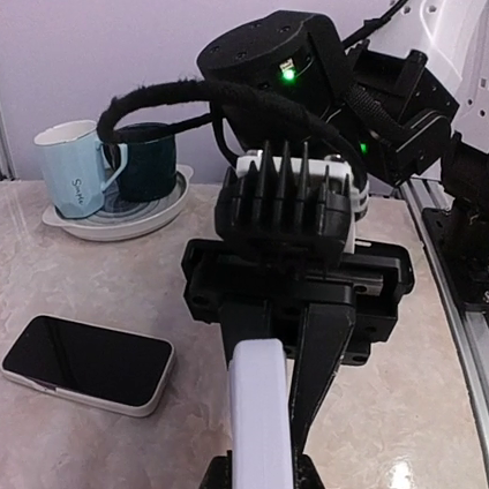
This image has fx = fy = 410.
Pushing the mug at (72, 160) rightward: does that bring it nearer the image centre?
yes
In normalised coordinates running from -1 at the right edge to +1 at the left edge, is the mug's horizontal coordinate positive or negative?
positive
As seen from the camera, a string stretched from the gripper to the phone would run in which direction, right or left?
left
Is the phone less or more of a hazard to an arm working on the left side of the view than to one on the right?
more
